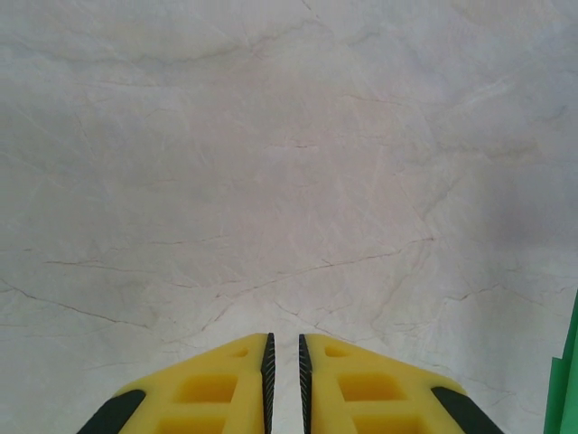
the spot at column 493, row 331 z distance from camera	28.4 centimeters
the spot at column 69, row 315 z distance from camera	16.2 centimeters
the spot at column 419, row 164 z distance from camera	28.4 centimeters
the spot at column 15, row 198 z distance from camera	16.1 centimeters
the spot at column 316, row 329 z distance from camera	21.5 centimeters
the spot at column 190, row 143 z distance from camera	20.3 centimeters
